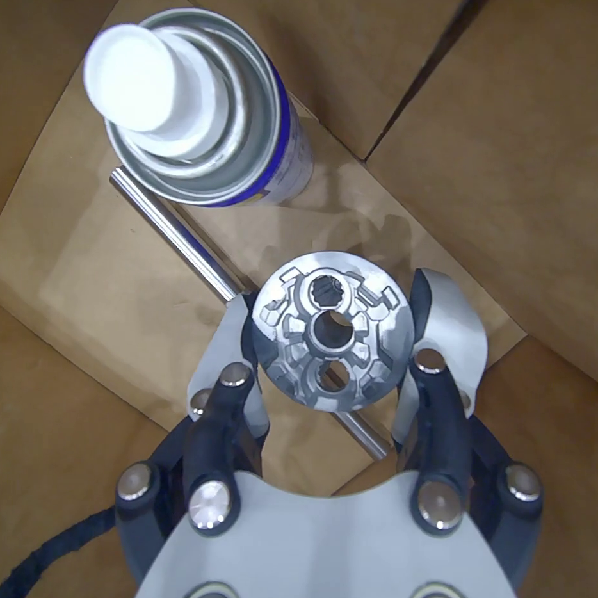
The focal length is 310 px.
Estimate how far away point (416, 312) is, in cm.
10.5
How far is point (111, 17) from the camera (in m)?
0.143
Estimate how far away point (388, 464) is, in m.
0.208
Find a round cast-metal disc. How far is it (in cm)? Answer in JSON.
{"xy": [382, 331], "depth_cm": 10.5}
